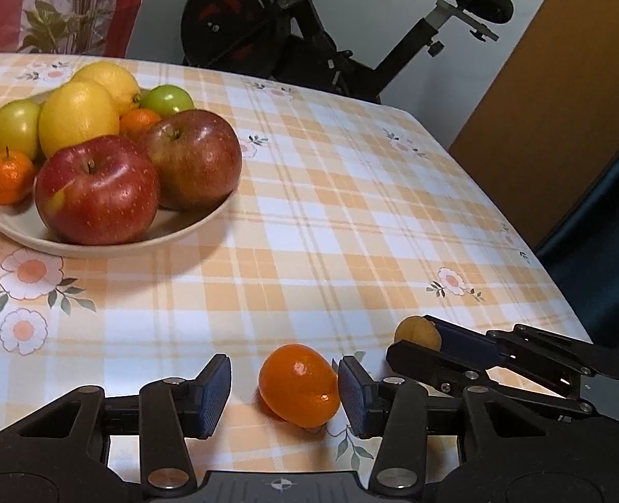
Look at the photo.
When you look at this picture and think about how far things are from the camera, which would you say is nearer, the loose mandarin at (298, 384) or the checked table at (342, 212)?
loose mandarin
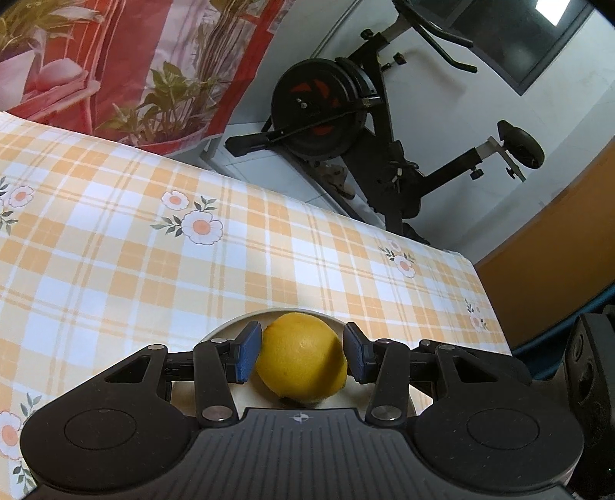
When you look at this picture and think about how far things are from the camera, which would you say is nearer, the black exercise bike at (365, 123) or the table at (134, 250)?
table
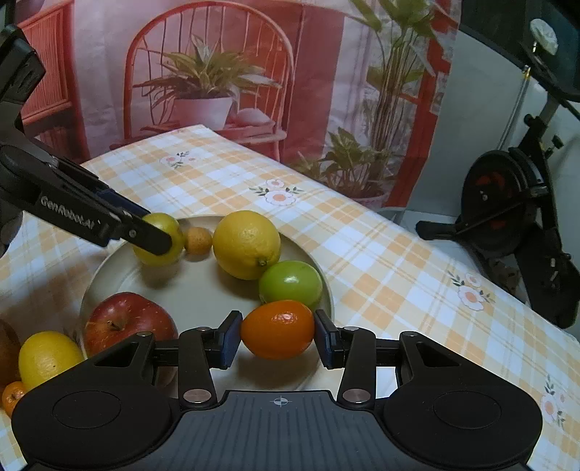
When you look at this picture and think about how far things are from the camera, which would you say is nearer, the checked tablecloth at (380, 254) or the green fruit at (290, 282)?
green fruit
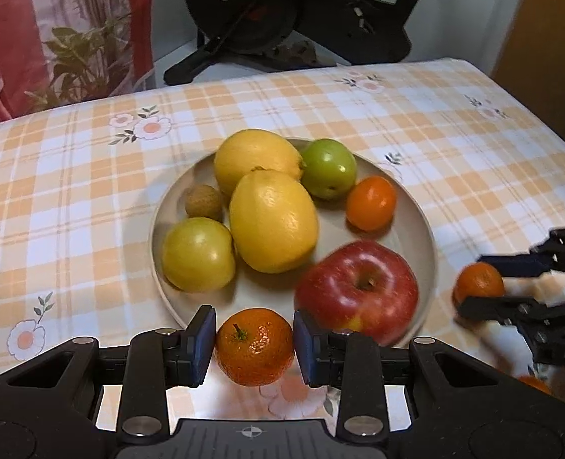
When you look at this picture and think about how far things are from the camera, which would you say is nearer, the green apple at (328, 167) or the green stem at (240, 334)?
green stem
